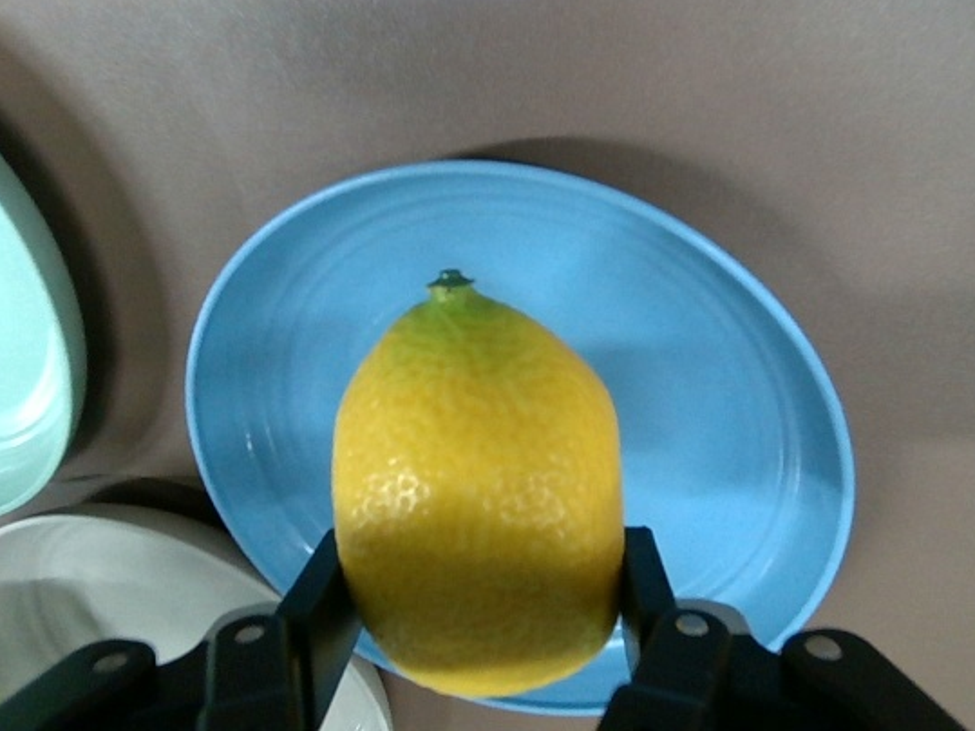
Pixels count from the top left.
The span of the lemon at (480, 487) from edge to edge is 0.056 meters.
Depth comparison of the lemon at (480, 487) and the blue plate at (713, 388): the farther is the blue plate.
